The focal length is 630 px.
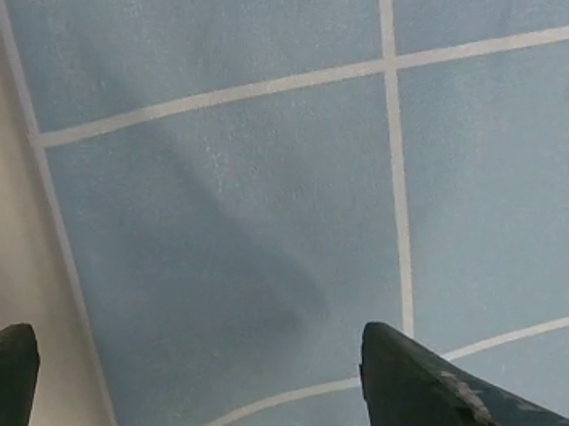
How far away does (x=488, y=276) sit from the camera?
18.3cm

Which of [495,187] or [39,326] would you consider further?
[495,187]

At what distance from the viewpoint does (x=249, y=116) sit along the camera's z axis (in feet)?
0.488

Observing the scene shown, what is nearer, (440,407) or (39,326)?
(440,407)

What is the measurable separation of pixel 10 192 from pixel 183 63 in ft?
0.160

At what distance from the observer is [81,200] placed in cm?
14.3

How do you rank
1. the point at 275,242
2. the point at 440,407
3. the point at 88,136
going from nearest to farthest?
the point at 440,407 < the point at 88,136 < the point at 275,242

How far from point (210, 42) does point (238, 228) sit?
0.045 meters

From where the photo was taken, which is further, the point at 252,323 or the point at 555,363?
the point at 555,363

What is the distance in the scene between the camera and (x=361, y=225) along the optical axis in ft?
0.545

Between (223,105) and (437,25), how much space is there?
5.3cm

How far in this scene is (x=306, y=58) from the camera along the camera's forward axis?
14.8cm

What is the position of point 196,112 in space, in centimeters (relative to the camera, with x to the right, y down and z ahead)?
(-2.0, -2.3, 14.5)

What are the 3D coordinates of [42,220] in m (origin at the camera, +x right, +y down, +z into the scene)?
(-0.056, 0.002, 0.142)

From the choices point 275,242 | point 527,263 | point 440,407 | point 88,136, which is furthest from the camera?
point 527,263

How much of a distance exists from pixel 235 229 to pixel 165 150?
1.05 inches

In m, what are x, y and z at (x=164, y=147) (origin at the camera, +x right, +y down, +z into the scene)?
(-0.028, -0.015, 0.145)

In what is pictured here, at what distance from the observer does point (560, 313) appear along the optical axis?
0.194 metres

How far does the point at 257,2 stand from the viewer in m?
0.141

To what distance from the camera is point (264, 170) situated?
0.154 metres

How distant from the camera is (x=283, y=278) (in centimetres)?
16.5

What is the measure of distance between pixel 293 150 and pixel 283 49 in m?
0.024

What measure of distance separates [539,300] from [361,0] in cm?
10.2
